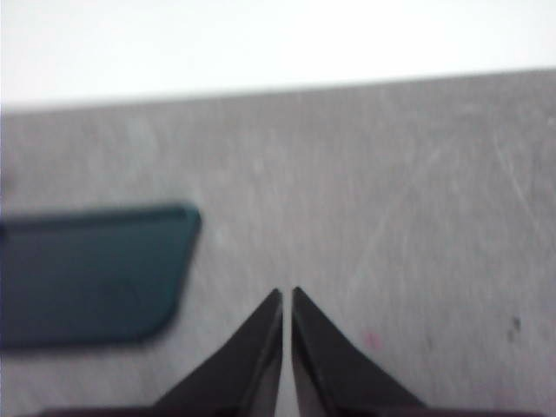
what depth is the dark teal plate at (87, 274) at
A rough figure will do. about 33 centimeters
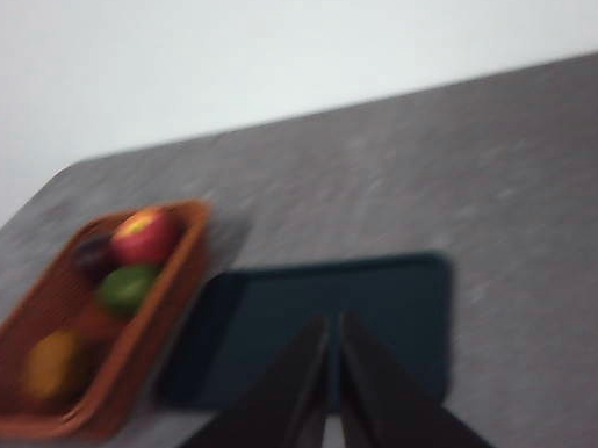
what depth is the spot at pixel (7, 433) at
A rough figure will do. about 45 centimeters
